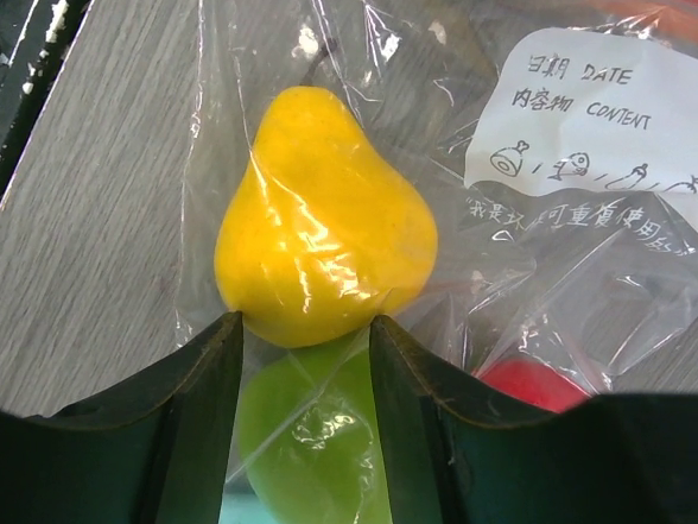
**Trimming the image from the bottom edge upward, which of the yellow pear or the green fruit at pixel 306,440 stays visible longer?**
The yellow pear

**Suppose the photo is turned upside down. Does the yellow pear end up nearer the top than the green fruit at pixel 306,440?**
No

